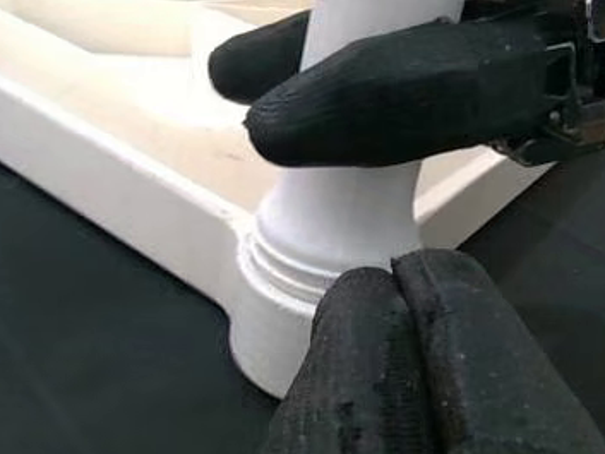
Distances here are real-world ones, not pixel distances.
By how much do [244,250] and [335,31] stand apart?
2.67 inches

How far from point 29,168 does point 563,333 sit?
211mm

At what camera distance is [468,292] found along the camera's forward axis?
0.259 feet

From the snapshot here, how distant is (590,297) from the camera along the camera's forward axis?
283 mm

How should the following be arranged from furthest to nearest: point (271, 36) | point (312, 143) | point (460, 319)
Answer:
point (271, 36)
point (312, 143)
point (460, 319)

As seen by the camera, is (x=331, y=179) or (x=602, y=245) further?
(x=602, y=245)

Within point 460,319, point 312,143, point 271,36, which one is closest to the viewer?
point 460,319

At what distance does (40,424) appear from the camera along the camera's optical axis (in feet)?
0.599

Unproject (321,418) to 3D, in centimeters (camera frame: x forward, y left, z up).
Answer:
(6.4, -0.2, -1.7)

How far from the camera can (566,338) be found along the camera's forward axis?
0.255 m

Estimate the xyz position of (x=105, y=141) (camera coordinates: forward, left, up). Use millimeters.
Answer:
(242, 66, 29)

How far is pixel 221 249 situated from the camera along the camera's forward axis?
21.9 cm

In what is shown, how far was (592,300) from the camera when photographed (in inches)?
11.03

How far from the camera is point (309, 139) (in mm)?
149

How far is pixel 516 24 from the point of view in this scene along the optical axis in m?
0.158

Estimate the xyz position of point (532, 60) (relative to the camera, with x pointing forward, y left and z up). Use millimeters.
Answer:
(154, -52, 37)

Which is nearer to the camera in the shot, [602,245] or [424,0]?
[424,0]

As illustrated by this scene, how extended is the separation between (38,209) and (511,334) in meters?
0.231

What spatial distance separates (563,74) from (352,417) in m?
0.125

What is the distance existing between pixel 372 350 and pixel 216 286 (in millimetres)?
157

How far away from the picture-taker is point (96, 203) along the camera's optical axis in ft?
0.830

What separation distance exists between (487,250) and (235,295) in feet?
0.435

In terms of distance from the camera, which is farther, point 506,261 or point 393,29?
point 506,261
